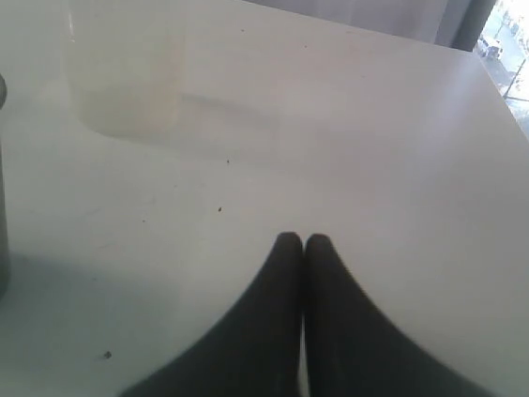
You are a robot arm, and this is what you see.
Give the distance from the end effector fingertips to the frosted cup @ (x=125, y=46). approximately 269mm
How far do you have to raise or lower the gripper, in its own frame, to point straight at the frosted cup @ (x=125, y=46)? 32mm up
